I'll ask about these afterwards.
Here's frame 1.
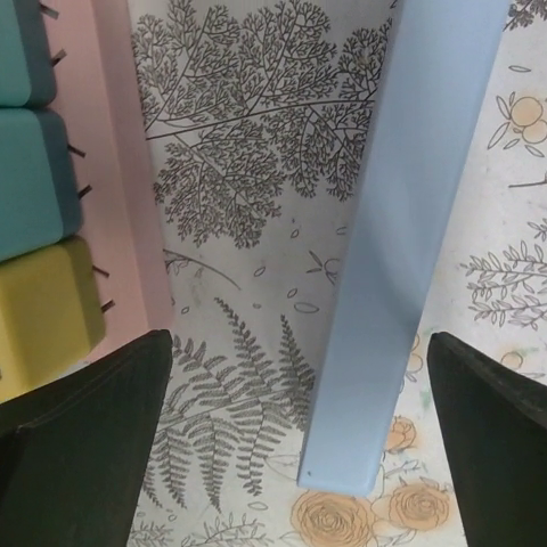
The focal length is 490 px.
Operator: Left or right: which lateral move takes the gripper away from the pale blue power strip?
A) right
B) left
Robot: B)
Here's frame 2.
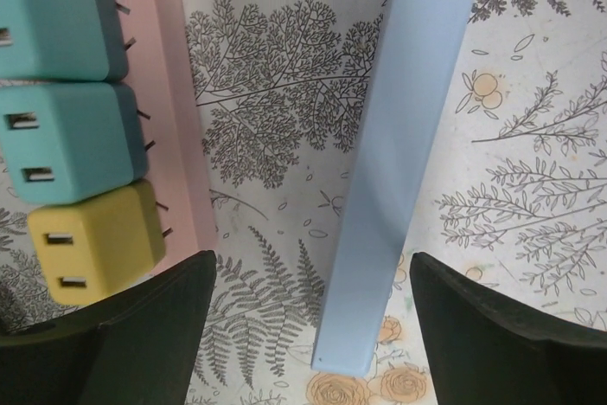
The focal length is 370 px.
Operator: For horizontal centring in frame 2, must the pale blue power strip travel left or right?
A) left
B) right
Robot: A)
